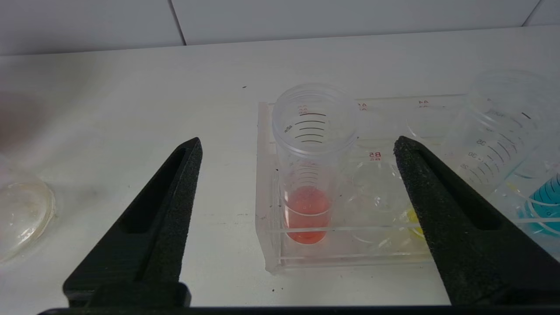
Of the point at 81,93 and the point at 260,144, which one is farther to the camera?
the point at 81,93

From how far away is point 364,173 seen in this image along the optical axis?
22.7 cm

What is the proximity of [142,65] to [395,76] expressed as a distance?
0.923 ft

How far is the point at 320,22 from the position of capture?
324 mm

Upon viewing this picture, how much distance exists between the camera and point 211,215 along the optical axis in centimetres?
21.6

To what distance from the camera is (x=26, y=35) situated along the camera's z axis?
323 millimetres

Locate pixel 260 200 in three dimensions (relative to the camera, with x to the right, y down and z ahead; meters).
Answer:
(-0.013, 0.035, 0.221)

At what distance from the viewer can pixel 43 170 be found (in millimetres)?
247

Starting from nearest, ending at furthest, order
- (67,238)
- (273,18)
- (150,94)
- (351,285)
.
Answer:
(351,285), (67,238), (150,94), (273,18)

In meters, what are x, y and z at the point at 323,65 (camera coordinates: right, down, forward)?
(0.051, -0.098, 0.310)

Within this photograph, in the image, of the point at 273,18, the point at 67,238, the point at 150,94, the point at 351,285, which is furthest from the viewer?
the point at 273,18

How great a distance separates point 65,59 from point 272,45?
0.823 ft

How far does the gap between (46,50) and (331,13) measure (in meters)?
0.344

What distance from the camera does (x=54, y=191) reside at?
0.234 meters

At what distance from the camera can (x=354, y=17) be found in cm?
32.1

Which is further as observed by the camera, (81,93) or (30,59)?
(30,59)

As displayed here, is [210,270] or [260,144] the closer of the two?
[210,270]

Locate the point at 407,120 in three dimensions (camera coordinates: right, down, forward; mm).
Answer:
(121, -33, 260)

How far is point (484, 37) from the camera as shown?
0.325 metres

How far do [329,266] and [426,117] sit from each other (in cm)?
16.6

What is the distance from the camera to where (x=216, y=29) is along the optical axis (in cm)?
32.7

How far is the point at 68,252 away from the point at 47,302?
0.033 meters

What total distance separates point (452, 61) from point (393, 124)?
0.400 ft
